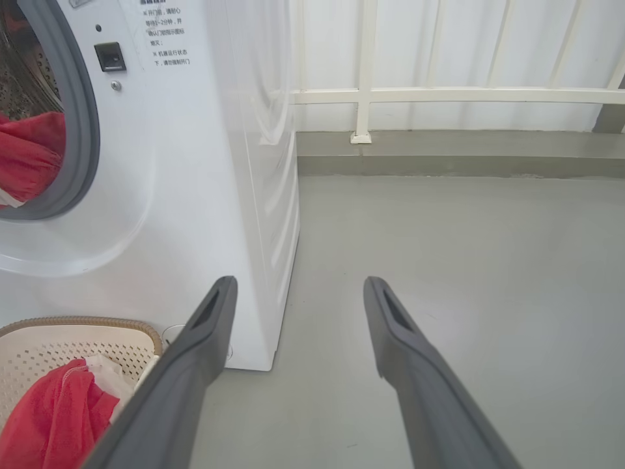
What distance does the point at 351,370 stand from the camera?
0.503 m

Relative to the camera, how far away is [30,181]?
312 millimetres

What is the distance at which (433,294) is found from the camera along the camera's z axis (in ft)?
2.061

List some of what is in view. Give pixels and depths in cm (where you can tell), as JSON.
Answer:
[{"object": "washing machine", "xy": [186, 162], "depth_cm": 28.2}, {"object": "grey rubber ring", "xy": [85, 131]}]

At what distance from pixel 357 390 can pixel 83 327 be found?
1.345 feet

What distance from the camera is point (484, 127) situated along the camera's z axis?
1.158m

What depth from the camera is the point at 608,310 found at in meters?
0.584

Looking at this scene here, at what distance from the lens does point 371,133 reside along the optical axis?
1125mm

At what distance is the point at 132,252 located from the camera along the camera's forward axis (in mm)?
355

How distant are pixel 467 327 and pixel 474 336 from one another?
1.9cm

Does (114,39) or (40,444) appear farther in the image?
(40,444)

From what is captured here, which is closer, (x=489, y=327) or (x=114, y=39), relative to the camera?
(x=114, y=39)

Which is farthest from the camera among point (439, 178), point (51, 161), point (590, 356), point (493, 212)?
point (439, 178)

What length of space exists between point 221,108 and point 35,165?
229 mm

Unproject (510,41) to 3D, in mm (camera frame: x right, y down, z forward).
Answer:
(589, -574, 966)

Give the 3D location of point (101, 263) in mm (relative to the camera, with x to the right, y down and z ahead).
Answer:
(-259, 36, 373)

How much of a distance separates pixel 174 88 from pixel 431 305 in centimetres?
54.7

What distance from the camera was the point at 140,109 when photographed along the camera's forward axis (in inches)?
10.68
